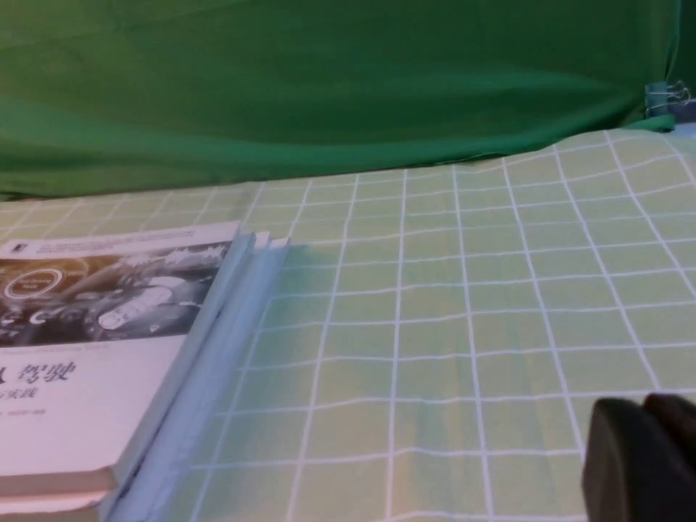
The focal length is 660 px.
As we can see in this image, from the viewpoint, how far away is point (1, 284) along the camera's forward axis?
448 mm

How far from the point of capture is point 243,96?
2.019 feet

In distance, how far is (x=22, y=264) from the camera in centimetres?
46.7

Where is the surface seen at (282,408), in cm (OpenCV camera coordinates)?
(-3.5, 8.0, 35.7)

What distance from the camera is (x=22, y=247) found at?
48.7 centimetres

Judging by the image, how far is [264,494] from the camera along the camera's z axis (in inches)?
12.19

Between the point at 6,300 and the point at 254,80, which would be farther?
the point at 254,80

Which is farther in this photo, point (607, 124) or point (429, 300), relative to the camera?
point (607, 124)

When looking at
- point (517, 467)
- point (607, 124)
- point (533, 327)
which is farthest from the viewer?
point (607, 124)

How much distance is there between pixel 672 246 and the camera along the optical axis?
407 mm

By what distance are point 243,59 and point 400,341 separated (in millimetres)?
335

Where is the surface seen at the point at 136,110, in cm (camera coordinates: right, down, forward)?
(-19.7, -14.1, 64.0)

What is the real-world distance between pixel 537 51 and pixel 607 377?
1.119 feet

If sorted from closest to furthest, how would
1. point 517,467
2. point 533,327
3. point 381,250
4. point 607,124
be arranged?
point 517,467 < point 533,327 < point 381,250 < point 607,124

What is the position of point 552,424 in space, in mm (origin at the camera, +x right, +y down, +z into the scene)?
(98, 78, 308)

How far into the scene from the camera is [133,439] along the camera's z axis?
29.6cm

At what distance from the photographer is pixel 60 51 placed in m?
0.621

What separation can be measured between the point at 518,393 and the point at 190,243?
0.240 metres

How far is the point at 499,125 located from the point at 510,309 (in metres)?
0.260

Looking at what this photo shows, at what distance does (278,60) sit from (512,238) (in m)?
0.278

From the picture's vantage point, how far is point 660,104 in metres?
0.576

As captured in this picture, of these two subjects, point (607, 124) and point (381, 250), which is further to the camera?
point (607, 124)

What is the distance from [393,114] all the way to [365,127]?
2.9cm
